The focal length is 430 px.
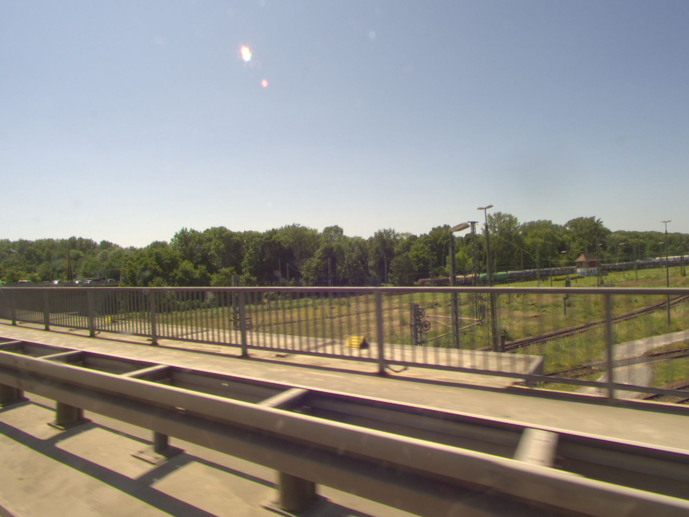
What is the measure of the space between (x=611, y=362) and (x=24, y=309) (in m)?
43.1

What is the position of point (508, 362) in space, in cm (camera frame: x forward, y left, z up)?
(3786, -1440, -877)

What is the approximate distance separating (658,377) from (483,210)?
19912 millimetres

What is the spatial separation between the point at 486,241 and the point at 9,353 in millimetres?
26122

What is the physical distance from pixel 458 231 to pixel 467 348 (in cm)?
3537

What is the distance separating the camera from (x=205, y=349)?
7.38 meters

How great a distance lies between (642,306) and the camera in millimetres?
77084

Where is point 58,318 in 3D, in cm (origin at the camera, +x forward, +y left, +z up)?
(1015, 670, -136)

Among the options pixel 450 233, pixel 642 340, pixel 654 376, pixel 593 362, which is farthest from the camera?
pixel 642 340

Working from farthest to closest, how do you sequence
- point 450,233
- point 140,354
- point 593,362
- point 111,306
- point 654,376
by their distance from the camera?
point 593,362
point 654,376
point 450,233
point 111,306
point 140,354

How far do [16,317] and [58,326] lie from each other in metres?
3.10

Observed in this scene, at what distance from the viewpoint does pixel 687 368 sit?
35063 mm

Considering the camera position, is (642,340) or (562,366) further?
(642,340)

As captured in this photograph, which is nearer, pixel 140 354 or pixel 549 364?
pixel 140 354

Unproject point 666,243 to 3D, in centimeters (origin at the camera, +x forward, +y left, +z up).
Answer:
(5243, -3886, 178)

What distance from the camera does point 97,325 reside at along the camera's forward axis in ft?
29.5

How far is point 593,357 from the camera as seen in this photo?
40.4 metres

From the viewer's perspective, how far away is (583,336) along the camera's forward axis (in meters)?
46.3

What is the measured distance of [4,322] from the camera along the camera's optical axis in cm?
1301

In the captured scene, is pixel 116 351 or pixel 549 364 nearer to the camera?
pixel 116 351

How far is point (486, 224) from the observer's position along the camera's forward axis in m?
27.6

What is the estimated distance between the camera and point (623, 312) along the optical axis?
71708 millimetres

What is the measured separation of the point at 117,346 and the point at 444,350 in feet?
138
